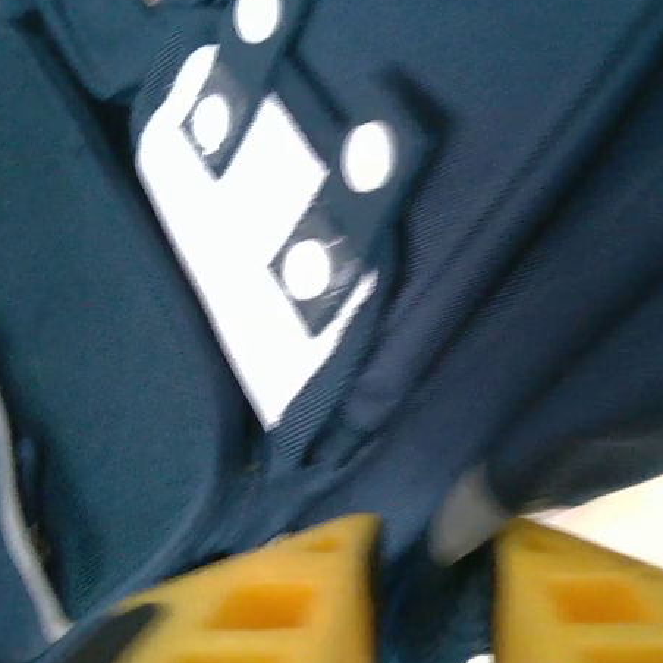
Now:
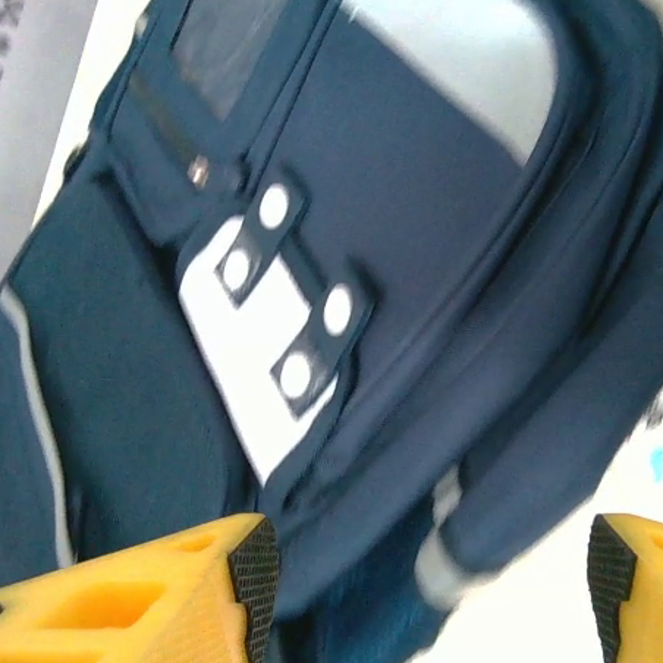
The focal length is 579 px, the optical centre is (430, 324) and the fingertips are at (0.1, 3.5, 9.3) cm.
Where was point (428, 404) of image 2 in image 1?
[527, 300]
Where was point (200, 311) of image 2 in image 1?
[166, 190]
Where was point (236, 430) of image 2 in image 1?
[228, 355]
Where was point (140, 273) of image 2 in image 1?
[81, 143]
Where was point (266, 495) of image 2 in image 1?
[276, 446]
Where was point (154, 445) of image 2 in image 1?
[117, 381]
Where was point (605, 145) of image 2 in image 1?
out of view
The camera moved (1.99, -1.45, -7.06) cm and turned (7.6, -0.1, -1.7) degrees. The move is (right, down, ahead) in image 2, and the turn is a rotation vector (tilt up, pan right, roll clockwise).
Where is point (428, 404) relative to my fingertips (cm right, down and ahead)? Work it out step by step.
In image 1: (527, 300)
Lens distortion: small
Corrected for the turn = (527, 300) rotated by (-7.6, 0.1, 1.7) degrees = (528, 380)
Shift in x = 528 − 428 = 100 px
Pixels from centre = 528 − 430 = 98 px
Depth = (focal length × move right − pixels from centre × move ahead) ÷ shift = (579 × 1.99 − 98 × (-7.06)) ÷ 100 = (1152.21 − (-691.88)) ÷ 100 = 1844.09 ÷ 100 = 18.4 cm
Right of the camera = (x − centre x) × depth ÷ focal length = (428 − 430) × 18.4 ÷ 579 = -0.1 cm
Down from the camera = (y − centre y) × depth ÷ focal length = (404 − 324) × 18.4 ÷ 579 = 2.5 cm
From the fingertips = (right, down, depth) − fingertips = (-0.1, 2.5, 18.4) − (0.1, 3.5, 9.3) = (-0.2, -1.0, 9.1) cm
Between the fingers? no
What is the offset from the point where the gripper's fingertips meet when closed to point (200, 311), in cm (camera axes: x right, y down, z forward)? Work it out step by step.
In image 1: (166, 190)
Lens distortion: small
Corrected for the turn = (166, 190) rotated by (-7.6, 0.1, 1.7) degrees = (176, 262)
Shift in y = 262 − 311 = -49 px
Pixels from centre = 262 − 324 = -62 px
Depth = (focal length × move down − pixels from centre × move ahead) ÷ shift = (579 × (-1.45) − (-62) × (-7.06)) ÷ (-49) = (-839.55 − 437.72) ÷ (-49) = -1277.27 ÷ (-49) = 26.1 cm
Right of the camera = (x − centre x) × depth ÷ focal length = (200 − 430) × 26.1 ÷ 579 = -10.4 cm
Down from the camera = (y − centre y) × depth ÷ focal length = (311 − 324) × 26.1 ÷ 579 = -0.6 cm
From the fingertips = (right, down, depth) − fingertips = (-10.4, -0.6, 26.1) − (0.1, 3.5, 9.3) = (-10.5, -4.1, 16.8) cm
Between the fingers? no
